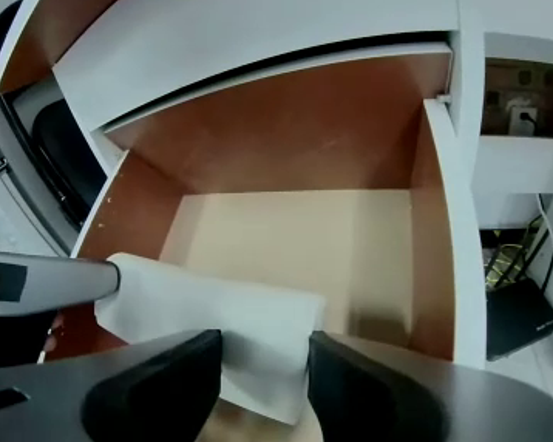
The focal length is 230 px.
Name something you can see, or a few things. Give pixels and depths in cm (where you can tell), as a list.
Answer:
- dark router (522, 322)
- white roll (207, 306): 11.4 cm

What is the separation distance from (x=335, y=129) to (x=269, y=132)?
0.159ft

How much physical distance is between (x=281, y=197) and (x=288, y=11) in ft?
0.545

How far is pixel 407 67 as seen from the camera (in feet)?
0.326

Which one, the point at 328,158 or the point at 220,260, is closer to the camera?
the point at 328,158

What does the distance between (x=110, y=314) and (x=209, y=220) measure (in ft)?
0.479

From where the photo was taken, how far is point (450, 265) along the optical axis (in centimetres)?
8.4

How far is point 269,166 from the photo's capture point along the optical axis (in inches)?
8.06

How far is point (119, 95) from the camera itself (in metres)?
0.146

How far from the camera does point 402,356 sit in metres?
0.066

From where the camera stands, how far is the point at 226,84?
134 mm

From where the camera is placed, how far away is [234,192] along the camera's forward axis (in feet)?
0.854

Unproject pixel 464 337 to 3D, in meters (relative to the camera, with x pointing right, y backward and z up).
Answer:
(0.069, -0.068, -0.043)

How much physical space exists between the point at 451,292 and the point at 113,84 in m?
0.244

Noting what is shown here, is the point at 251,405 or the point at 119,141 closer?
the point at 251,405

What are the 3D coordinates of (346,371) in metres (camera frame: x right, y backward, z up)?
(0.023, -0.068, -0.050)

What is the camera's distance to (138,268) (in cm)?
13.4
